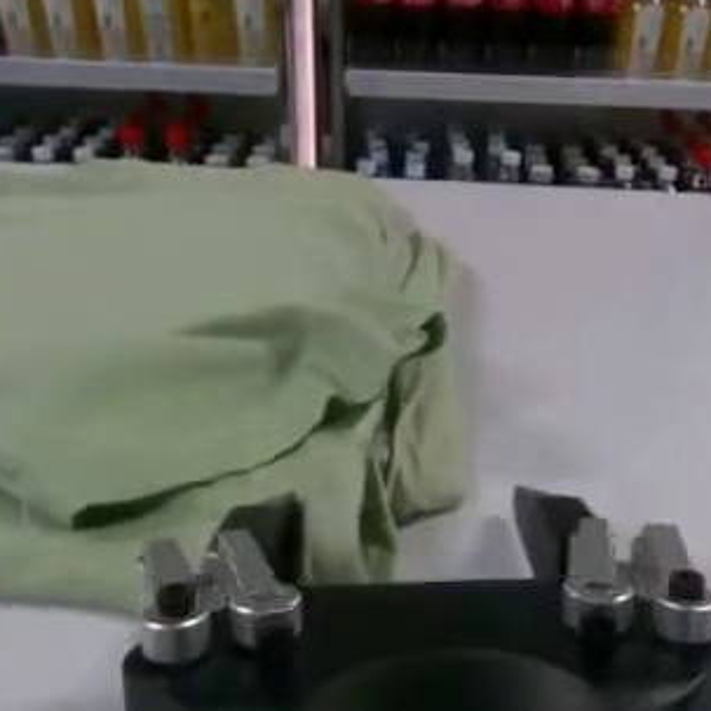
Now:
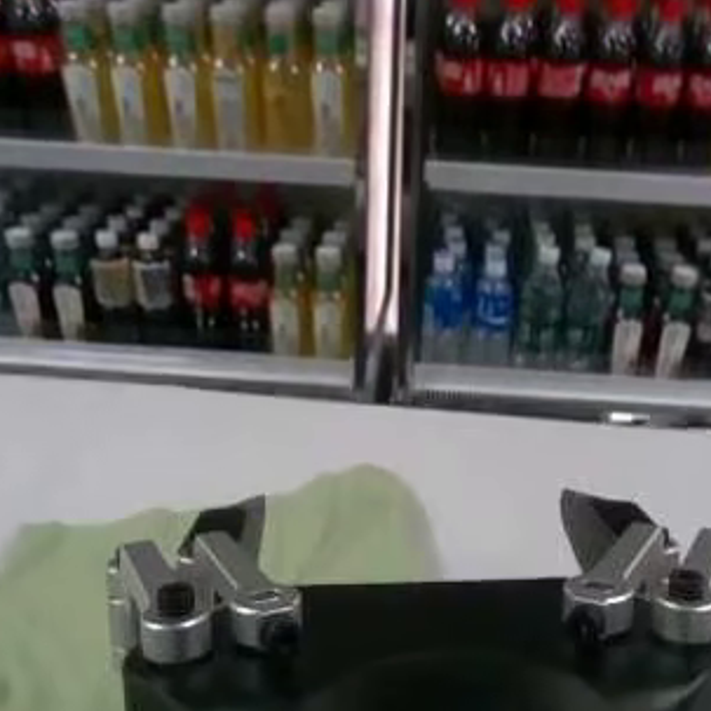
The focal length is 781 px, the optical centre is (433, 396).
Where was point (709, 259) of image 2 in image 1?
[611, 161]
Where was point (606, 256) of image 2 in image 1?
[516, 157]
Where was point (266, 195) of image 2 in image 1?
[196, 110]
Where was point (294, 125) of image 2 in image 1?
[220, 37]
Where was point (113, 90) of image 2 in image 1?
[42, 3]
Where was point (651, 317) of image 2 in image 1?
hidden
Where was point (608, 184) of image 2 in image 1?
[513, 86]
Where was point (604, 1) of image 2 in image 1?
out of view
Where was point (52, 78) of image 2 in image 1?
out of view
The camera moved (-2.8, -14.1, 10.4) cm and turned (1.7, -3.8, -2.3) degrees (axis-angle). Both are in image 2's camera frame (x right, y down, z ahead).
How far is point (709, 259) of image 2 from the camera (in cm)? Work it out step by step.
In image 1: (611, 161)
Lens distortion: small
Without the rotation = (611, 161) rotated by (-1.7, 3.8, 2.3) degrees = (674, 191)
Shift in y = 191 − 259 = -68 px
Pixels from centre = 191 − 396 = -205 px
Depth = (focal length × move down − pixels from centre × move ahead) ÷ shift = (781 × (-14.1) − (-205) × 10.4) ÷ (-68) = (-11012.1 − (-2132)) ÷ (-68) = -8880.1 ÷ (-68) = 130.6 cm
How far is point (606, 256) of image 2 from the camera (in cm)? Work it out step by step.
In image 1: (516, 157)
Lens distortion: small
Without the rotation = (516, 157) rotated by (-1.7, 3.8, 2.3) degrees = (577, 185)
Shift in y = 185 − 256 = -71 px
Pixels from centre = 185 − 396 = -211 px
Depth = (focal length × move down − pixels from centre × move ahead) ÷ shift = (781 × (-14.1) − (-211) × 10.4) ÷ (-71) = (-11012.1 − (-2194.4)) ÷ (-71) = -8817.7 ÷ (-71) = 124.2 cm
